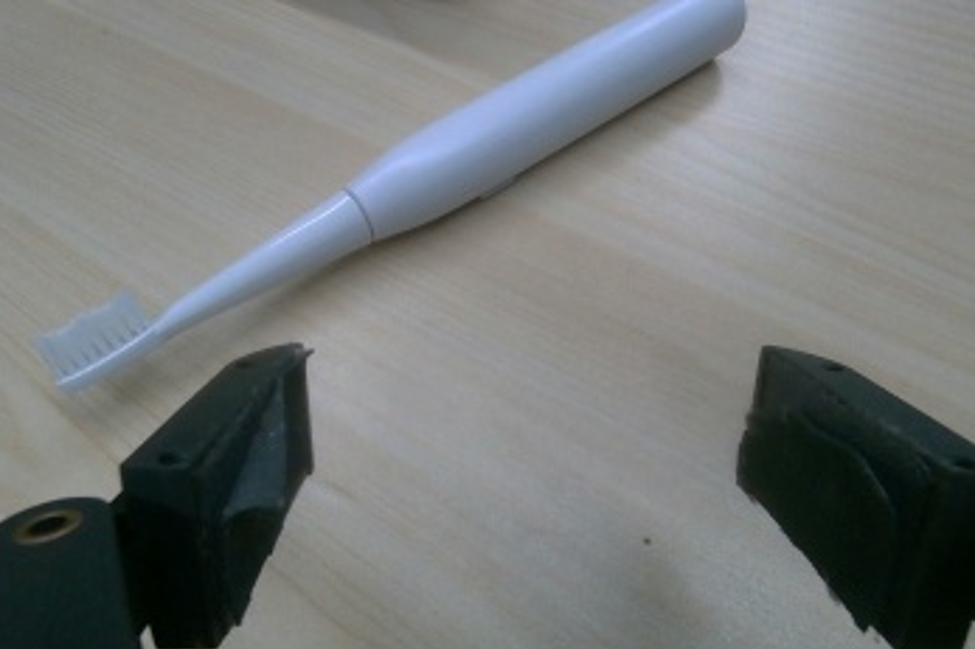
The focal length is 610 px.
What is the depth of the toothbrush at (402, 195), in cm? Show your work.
Real size ≈ 2.0 cm
Opposite edges: (382, 159), (419, 226)
Size in pixels = √((419 − 382)² + (226 − 159)²) = 77 px
Depth = focal length × real size ÷ size in pixels = 610 × 2.0 ÷ 77 = 15.8 cm
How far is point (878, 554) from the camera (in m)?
0.070
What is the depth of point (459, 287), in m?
0.165
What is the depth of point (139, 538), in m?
0.063
